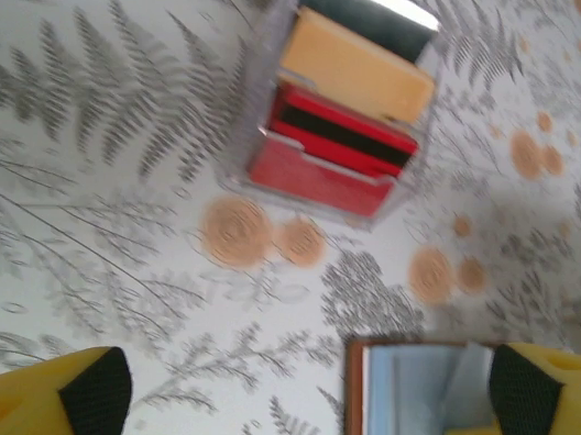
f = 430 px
farther from camera: the surface at [442, 52] or the surface at [281, 12]?
=> surface at [442, 52]
farther from camera: the surface at [318, 394] or the surface at [533, 367]?
=> surface at [318, 394]
farther from camera: the surface at [242, 18] or the surface at [472, 309]?
=> surface at [472, 309]
What's the z-distance of the surface at [150, 187] from the camera, in centimeters?
=> 22.1
distance the surface at [242, 18] and the surface at [150, 187]
Measure in centimeters.
=> 12.5
